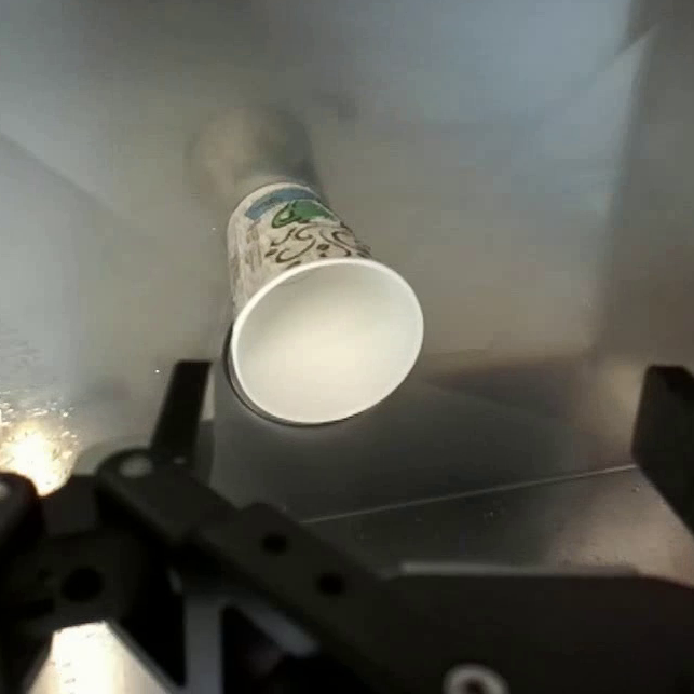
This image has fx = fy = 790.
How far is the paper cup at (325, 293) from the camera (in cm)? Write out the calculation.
Real span ≈ 10.7 cm
Edges: (325, 204), (325, 422)
Apparent span = 422 - 204 = 218 px
Depth = focal length × real span / apparent span = 790 × 10.7 / 218 = 38.8 cm
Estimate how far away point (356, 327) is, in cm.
36.4
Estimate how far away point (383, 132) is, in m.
0.43
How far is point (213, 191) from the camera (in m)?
0.43
